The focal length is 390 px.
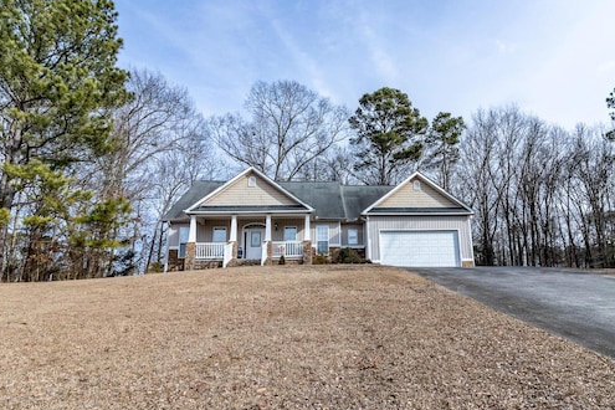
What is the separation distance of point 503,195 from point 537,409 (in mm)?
27540

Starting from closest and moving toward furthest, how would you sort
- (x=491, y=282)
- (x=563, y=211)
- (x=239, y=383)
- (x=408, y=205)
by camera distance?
(x=239, y=383)
(x=491, y=282)
(x=408, y=205)
(x=563, y=211)

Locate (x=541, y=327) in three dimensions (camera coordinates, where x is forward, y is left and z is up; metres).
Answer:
(5.50, -3.41, -1.78)

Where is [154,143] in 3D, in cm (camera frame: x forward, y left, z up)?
(2420, 916, 379)

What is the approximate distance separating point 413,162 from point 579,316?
22610 mm

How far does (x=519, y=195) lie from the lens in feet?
89.1

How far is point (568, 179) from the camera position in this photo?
2594cm

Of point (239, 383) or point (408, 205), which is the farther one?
point (408, 205)

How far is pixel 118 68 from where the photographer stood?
14533mm

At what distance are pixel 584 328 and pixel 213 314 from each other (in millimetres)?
5902

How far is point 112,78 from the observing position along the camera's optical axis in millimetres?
14314

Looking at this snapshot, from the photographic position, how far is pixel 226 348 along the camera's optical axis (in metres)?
5.15

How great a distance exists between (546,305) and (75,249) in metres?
17.3

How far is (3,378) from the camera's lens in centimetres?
454

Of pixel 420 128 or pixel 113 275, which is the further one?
pixel 420 128

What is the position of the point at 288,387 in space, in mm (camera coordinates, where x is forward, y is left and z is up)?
(3883, 163, -1749)

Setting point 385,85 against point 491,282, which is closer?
point 491,282

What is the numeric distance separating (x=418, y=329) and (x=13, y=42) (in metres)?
14.3

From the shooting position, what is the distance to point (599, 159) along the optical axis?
968 inches

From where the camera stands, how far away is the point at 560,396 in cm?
331

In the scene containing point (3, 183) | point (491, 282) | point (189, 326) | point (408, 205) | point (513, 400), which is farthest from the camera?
point (408, 205)

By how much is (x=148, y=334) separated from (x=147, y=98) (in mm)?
21018

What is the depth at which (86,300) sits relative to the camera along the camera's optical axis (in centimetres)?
914
